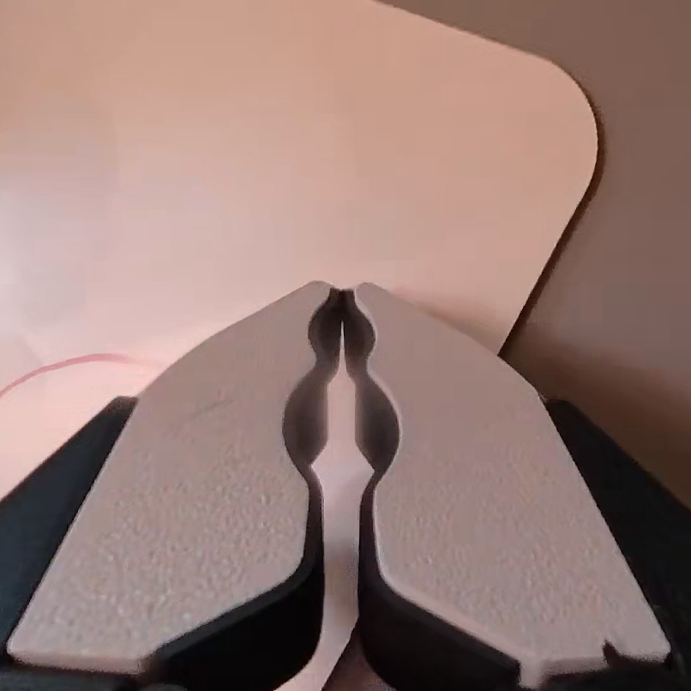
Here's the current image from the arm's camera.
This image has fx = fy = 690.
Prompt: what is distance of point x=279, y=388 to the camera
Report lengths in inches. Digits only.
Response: 4

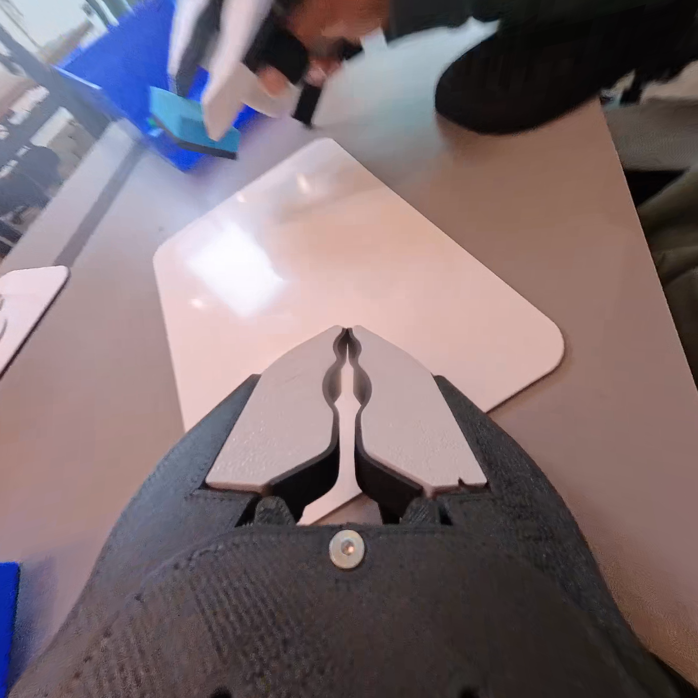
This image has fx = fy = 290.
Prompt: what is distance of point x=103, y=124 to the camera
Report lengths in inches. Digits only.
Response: 34

